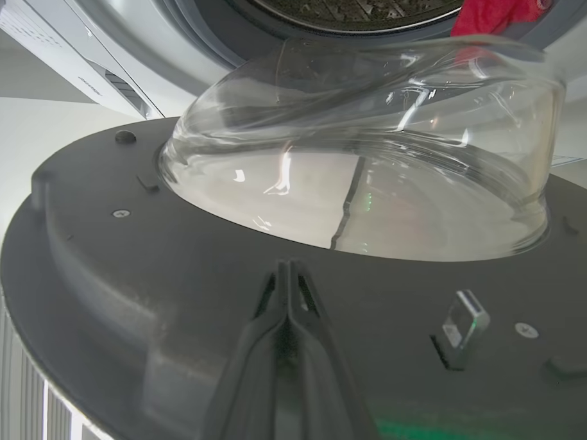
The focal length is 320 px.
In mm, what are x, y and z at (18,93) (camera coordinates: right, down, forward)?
(-1005, -465, 1068)

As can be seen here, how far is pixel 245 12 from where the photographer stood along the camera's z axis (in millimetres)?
288

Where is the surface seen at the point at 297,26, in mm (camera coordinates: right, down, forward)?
(4, -216, 348)

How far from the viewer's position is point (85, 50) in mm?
268

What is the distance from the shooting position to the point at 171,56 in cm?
27.5

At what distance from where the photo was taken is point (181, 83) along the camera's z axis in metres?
0.31

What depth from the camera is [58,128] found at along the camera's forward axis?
44.85 inches

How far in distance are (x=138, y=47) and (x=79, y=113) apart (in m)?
1.08

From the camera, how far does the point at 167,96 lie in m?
0.34

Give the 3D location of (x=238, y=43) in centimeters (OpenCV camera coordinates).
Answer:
(-5.2, -16.5, 28.9)

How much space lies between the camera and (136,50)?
26.7cm

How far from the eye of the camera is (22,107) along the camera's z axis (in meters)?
1.07

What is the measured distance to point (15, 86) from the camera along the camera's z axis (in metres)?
1.08
